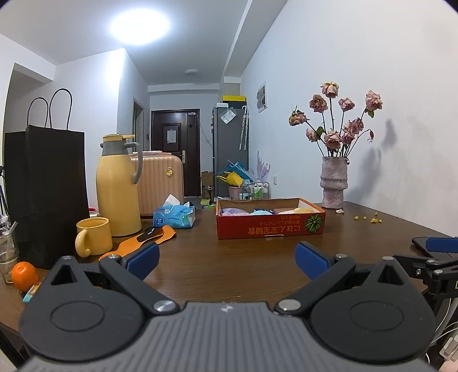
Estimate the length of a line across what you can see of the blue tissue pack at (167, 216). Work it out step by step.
Actual span ≈ 13.9 cm
Edges: (153, 216), (194, 216)
Span in pixels = 194 - 153 = 41 px
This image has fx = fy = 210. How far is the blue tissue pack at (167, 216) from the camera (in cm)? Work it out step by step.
Distance from the camera = focal length × actual span / span in pixels = 210 × 13.9 / 41 = 71.2 cm
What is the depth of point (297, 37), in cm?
141.4
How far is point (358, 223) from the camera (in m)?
0.671
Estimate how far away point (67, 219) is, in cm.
44.0
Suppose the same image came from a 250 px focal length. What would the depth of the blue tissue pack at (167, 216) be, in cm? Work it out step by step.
Distance from the camera = focal length × actual span / span in pixels = 250 × 13.9 / 41 = 84.8 cm
